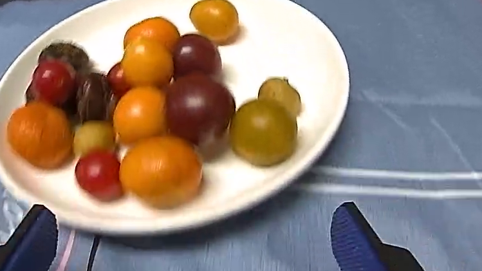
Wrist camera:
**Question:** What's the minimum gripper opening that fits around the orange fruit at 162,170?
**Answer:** Close to 0.043 m.

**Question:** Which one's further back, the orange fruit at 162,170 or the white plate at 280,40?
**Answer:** I think the white plate.

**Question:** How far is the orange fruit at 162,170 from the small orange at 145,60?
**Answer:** About 0.091 m, straight-line.

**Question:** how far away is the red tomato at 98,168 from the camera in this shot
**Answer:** 0.213 m from the camera.

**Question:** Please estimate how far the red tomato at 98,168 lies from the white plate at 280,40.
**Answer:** Roughly 0.179 m.

